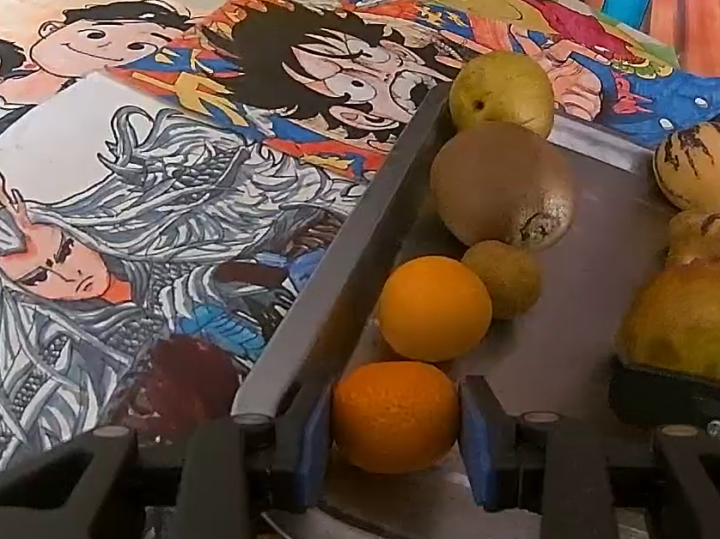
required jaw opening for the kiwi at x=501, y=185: 5 centimetres
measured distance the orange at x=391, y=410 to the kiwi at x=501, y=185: 12 centimetres
